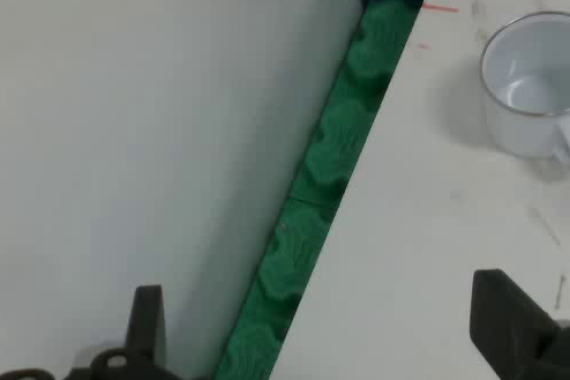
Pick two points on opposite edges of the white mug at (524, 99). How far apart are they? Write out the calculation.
Real span ≈ 10.5 cm
Opposite edges: (524, 15), (524, 156)
Span in the image = 156 - 15 = 141 px
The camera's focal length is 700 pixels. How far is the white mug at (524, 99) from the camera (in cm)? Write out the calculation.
Depth = focal length × real span / span in the image = 700 × 10.5 / 141 = 52.1 cm
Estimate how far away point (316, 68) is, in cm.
85.0
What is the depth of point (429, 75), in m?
0.61
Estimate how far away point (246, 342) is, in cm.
78.4
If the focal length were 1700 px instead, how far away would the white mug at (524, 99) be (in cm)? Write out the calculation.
Depth = focal length × real span / span in the image = 1700 × 10.5 / 141 = 126.6 cm
